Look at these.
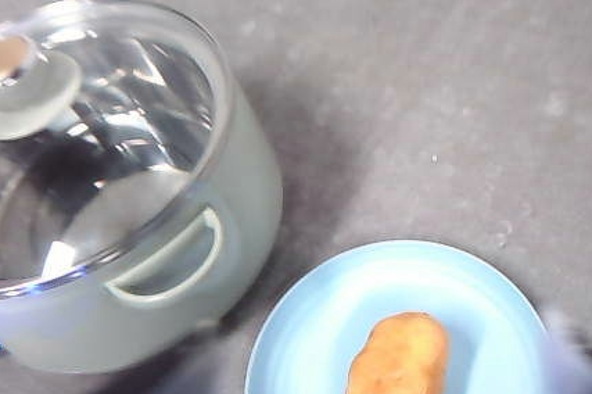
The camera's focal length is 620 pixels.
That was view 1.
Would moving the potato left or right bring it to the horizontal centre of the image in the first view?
left
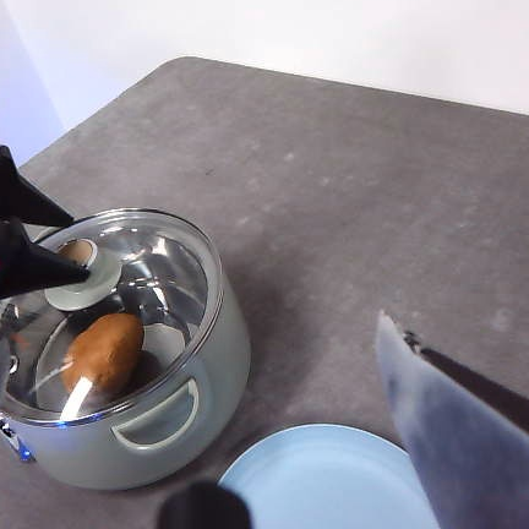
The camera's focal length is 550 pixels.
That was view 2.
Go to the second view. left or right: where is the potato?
left
